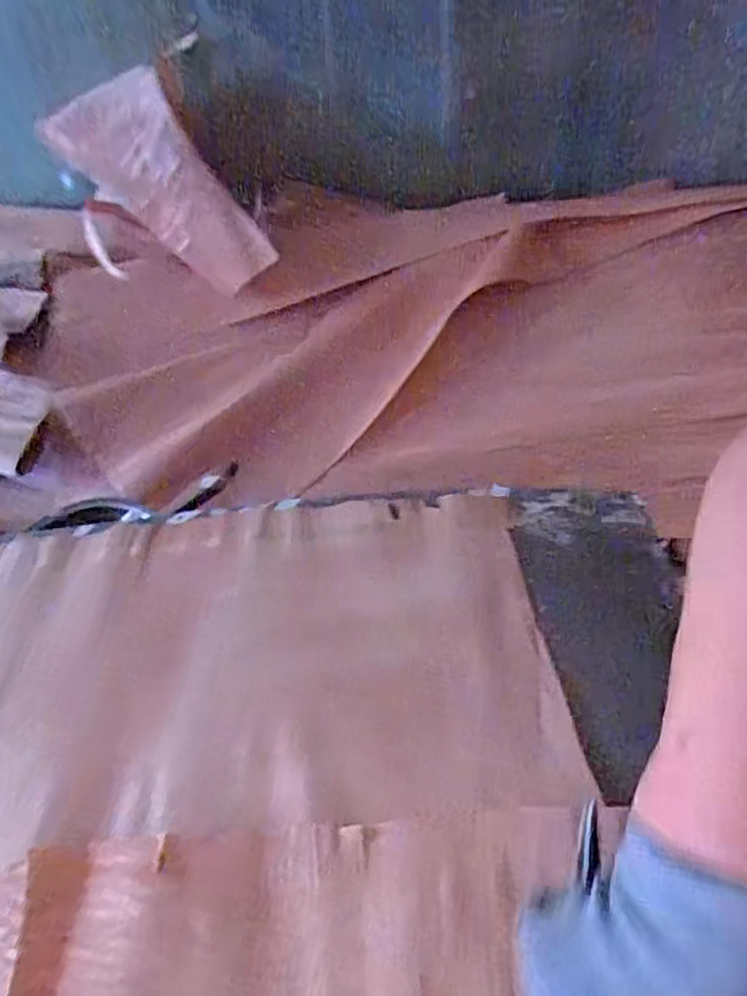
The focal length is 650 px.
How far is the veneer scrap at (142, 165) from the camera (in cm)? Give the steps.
Edge pixels: (95, 87), (234, 294)
True size ≈ 42.7 cm
Apparent size = √((234 − 95)² + (294 − 87)²) = 249 px
Depth = focal length × true size ÷ apparent size = 650 × 42.7 ÷ 249 = 111.5 cm
